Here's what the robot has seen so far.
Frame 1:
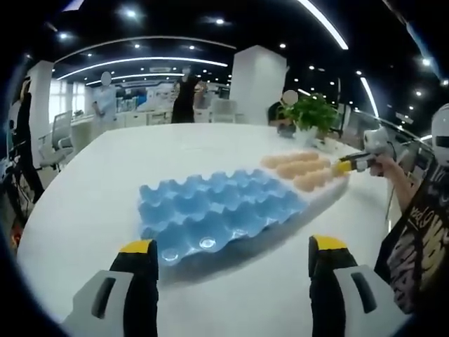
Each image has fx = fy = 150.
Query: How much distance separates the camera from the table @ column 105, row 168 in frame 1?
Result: Approx. 0.296 m.
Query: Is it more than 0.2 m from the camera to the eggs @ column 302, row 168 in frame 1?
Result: Yes.
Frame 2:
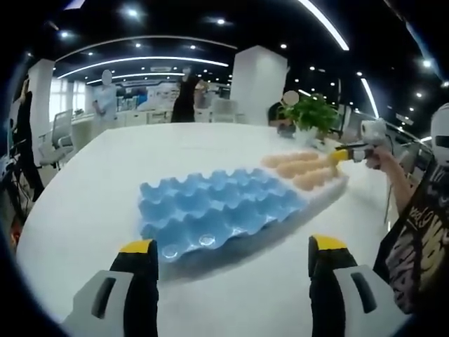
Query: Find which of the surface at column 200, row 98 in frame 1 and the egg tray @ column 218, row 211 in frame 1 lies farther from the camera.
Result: The surface at column 200, row 98 in frame 1.
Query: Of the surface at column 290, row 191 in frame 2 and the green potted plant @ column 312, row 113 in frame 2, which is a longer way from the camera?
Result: The green potted plant @ column 312, row 113 in frame 2.
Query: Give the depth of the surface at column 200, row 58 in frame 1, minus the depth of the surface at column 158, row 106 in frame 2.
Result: 1.156 m.
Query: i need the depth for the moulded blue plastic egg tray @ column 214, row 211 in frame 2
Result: Approx. 0.170 m.
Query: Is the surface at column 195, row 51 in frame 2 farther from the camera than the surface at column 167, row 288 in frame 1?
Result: Yes.
